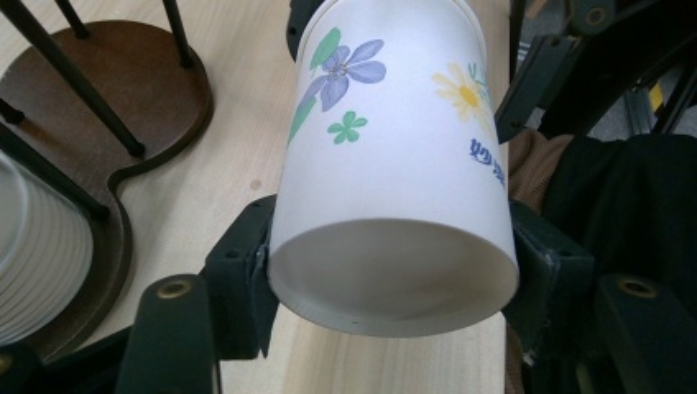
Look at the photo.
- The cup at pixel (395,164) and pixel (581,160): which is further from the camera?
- Pixel (581,160)
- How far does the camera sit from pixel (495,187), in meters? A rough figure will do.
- 0.07 meters
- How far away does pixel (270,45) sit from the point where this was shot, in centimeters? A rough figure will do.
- 24 centimeters
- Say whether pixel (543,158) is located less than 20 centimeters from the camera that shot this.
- No
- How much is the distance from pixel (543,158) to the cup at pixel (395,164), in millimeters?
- 301 millimeters
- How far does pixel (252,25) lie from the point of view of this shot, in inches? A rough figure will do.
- 10 inches
